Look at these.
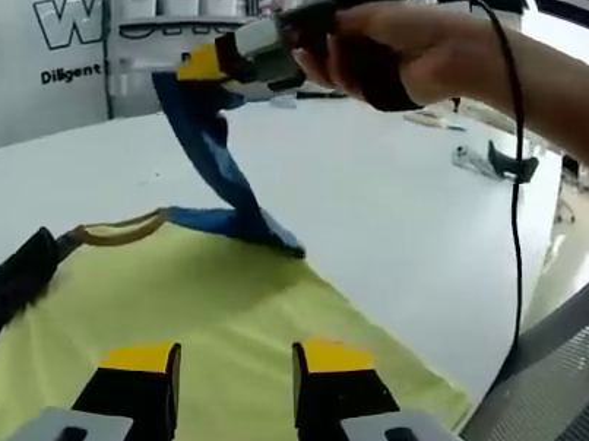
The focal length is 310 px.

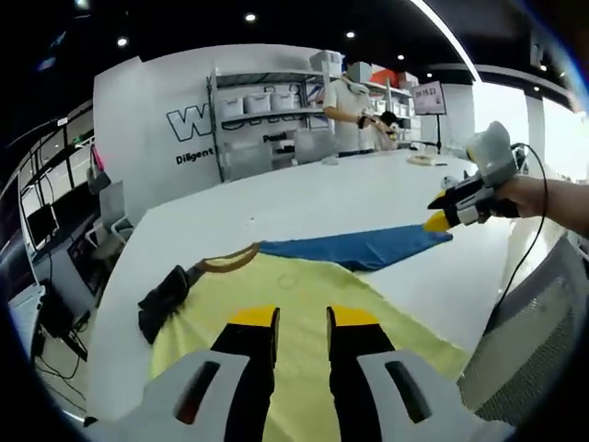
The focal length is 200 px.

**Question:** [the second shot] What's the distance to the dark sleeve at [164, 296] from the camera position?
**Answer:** 251 millimeters

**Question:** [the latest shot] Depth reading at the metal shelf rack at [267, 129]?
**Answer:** 2699 millimeters

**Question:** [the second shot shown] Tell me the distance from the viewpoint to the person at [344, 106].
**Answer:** 1373 millimeters

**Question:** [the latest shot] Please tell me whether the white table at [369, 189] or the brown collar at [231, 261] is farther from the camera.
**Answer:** the white table

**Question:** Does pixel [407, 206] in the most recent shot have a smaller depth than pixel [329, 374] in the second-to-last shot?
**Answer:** no

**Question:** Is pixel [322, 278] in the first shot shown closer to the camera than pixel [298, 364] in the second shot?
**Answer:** no

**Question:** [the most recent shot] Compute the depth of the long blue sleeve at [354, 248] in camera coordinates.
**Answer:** 374 millimeters

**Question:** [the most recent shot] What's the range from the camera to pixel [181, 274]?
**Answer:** 273 millimeters

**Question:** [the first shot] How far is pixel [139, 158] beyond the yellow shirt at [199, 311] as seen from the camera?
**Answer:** 338 millimeters

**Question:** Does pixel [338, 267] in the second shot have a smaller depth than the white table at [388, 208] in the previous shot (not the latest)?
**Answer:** yes

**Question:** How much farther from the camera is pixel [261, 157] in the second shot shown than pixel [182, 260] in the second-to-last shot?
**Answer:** 1680 millimeters

